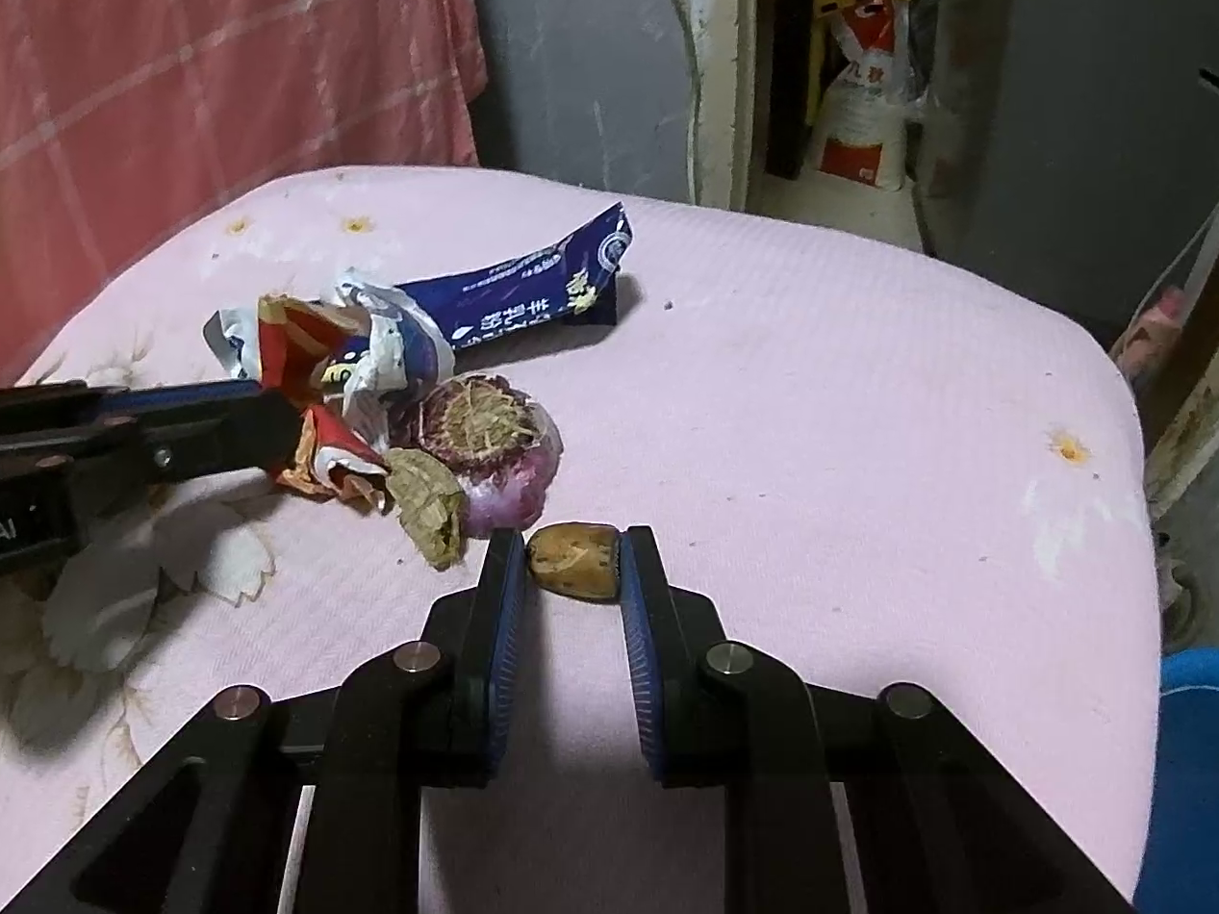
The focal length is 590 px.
Q1. Compared with panning right, does panning the camera left carry less or more chance of the red wrapper blocking the middle of the view?
A1. more

Q2. Told to pick the object farther right in the photo, which should the robot choose: the red wrapper or the blue packet at (520, 306)?
A2. the blue packet

Q3. Pushing the pink checked cloth at (184, 21) rightward: does that bring it nearer the image centre?
A3. yes

